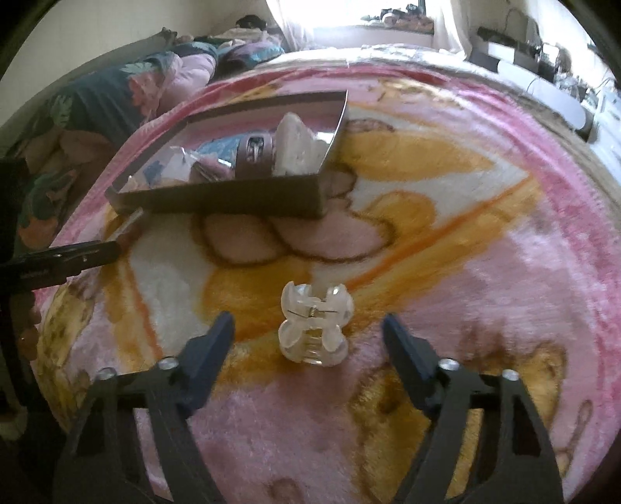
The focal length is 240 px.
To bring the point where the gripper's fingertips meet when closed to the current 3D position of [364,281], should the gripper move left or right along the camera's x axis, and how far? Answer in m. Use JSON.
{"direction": "right", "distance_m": 0.033}

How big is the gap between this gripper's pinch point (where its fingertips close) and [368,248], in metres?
0.06

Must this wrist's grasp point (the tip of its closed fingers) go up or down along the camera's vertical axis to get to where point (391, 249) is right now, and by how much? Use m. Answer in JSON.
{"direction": "up", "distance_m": 0.040}

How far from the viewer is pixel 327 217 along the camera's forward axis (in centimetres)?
18.0

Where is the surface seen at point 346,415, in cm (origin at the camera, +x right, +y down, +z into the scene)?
(1.8, 7.6, 9.3)

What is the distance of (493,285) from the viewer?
120mm

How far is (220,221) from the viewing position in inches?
7.71

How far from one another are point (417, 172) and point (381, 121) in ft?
0.43

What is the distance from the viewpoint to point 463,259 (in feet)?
0.45

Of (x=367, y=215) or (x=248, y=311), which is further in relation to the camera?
(x=367, y=215)

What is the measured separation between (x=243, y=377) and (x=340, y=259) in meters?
0.09

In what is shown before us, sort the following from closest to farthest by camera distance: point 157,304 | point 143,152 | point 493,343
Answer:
1. point 493,343
2. point 157,304
3. point 143,152

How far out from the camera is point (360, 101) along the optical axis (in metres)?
0.33

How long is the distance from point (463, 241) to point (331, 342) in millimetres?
119

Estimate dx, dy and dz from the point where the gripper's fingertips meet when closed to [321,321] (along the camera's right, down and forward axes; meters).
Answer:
(0.005, -0.006, -0.023)

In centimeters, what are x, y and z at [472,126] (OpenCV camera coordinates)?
(24.1, -18.8, 25.0)

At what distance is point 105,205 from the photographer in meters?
0.29

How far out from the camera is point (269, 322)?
13.2 centimetres

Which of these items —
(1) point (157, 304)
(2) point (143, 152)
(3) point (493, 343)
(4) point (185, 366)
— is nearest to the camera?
(4) point (185, 366)

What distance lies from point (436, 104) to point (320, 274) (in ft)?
1.25

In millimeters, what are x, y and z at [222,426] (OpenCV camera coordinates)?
(-45, 89, 94)

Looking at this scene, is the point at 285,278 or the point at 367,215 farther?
the point at 367,215

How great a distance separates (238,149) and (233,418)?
0.21m

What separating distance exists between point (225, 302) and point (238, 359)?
0.132ft

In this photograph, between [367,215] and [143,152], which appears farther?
[143,152]

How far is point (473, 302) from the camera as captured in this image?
0.382 ft

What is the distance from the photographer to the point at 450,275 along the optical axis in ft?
0.43
